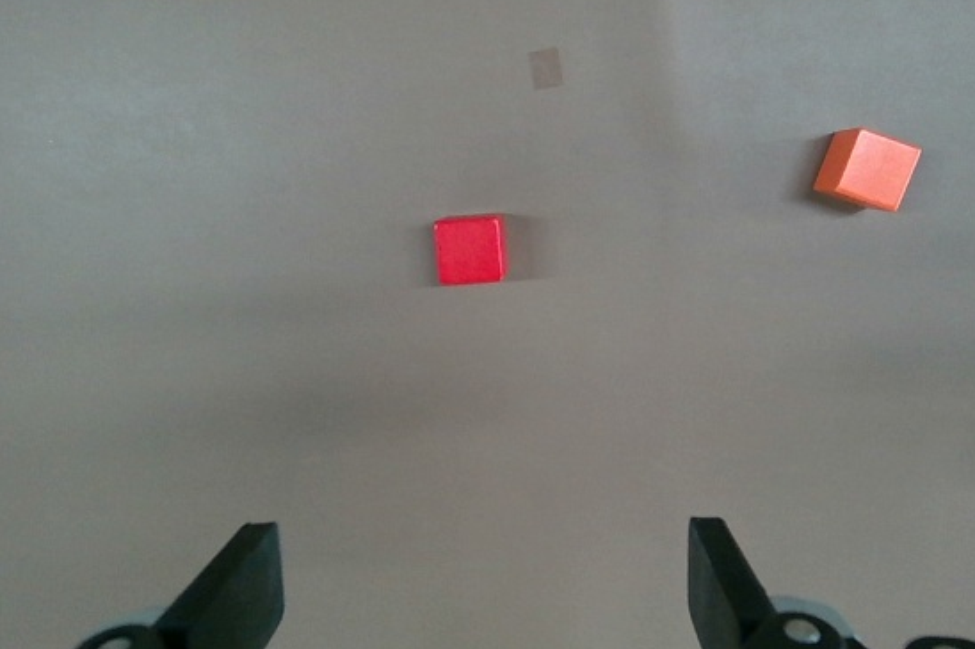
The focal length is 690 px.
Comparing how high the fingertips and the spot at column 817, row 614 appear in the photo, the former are higher.
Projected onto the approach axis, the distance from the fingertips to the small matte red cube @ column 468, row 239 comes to 0.365 m.
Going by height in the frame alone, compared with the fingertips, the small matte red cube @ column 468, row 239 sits higher.
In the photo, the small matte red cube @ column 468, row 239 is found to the left of the gripper.
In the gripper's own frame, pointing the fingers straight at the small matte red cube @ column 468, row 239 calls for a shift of 0.038 m to the left and 0.056 m up.
